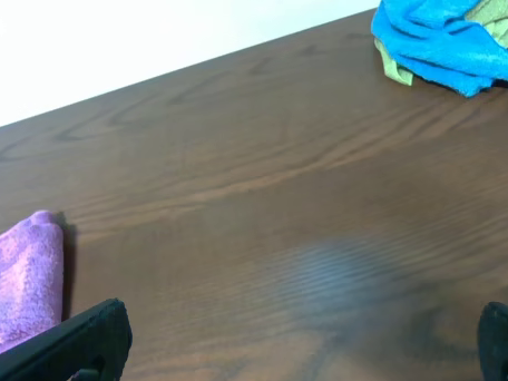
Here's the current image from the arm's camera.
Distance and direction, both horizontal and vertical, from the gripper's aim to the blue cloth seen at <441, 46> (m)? 0.167 right, 0.057 up
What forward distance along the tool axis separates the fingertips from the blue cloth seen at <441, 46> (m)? 0.393
